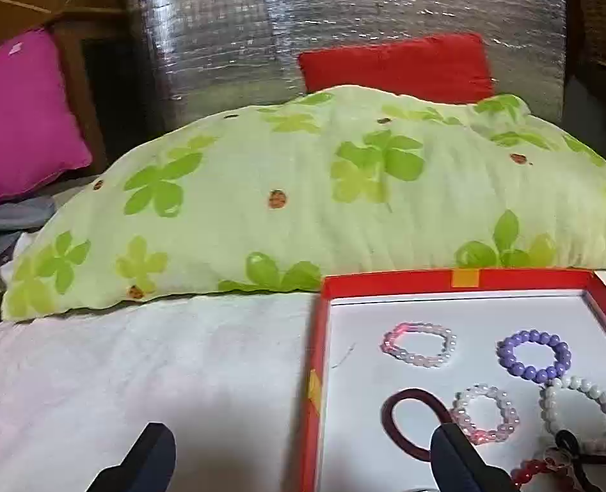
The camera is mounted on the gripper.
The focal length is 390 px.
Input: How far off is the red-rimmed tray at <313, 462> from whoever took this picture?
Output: 195 mm
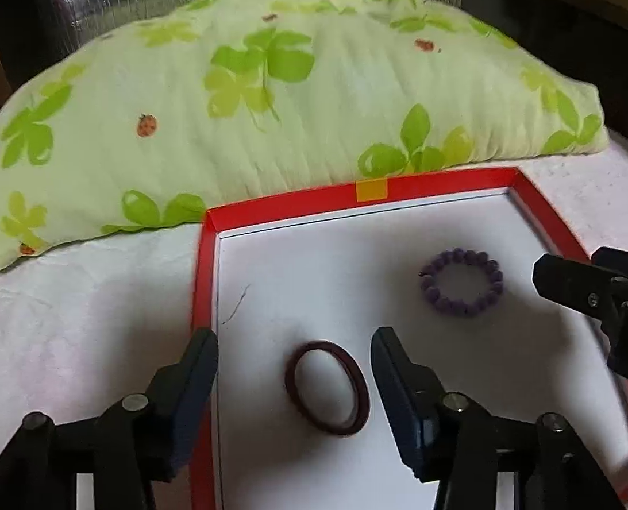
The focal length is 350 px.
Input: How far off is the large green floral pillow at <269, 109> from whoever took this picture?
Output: 265 mm
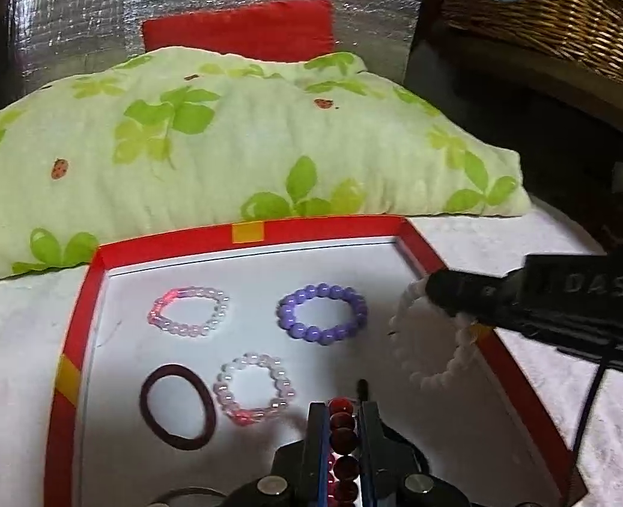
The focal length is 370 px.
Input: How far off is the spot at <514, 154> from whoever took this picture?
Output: 431 mm
